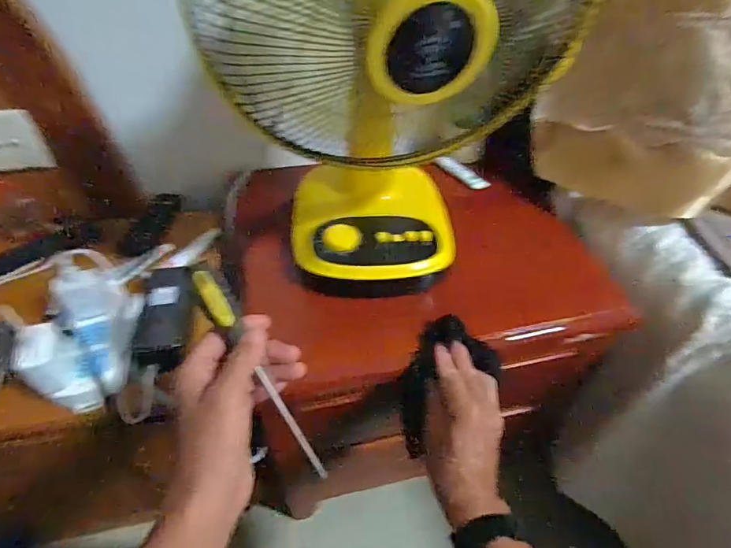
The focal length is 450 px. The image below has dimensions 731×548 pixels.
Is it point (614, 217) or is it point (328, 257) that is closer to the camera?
point (328, 257)

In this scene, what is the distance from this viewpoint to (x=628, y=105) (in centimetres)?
56.7

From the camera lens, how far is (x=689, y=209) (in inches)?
23.16

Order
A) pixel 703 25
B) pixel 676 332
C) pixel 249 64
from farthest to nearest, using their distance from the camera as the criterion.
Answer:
pixel 676 332
pixel 703 25
pixel 249 64

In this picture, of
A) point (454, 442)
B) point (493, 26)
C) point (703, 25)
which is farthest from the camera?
point (703, 25)

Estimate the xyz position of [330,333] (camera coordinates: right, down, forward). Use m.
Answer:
(-0.047, 0.082, 0.614)

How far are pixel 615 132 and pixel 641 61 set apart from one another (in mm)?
91

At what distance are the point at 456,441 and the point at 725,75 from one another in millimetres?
506

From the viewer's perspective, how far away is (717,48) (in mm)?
480

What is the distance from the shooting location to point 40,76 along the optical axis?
608mm

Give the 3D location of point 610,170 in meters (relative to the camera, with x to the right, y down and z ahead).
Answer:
(0.346, -0.146, 0.619)

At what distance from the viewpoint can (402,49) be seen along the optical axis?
33.4 cm

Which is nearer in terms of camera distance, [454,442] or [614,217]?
[454,442]

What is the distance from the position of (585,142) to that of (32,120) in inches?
30.33

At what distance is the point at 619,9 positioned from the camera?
0.521 metres

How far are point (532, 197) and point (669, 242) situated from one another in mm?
211

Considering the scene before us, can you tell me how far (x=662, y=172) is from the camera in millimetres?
580

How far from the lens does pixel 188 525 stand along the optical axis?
0.943 feet

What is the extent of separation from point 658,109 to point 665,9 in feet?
0.365

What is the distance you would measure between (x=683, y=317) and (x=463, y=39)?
1.469ft

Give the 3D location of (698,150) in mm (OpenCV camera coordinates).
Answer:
(420, -155, 548)

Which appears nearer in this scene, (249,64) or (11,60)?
(249,64)

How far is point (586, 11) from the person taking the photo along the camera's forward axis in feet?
1.299
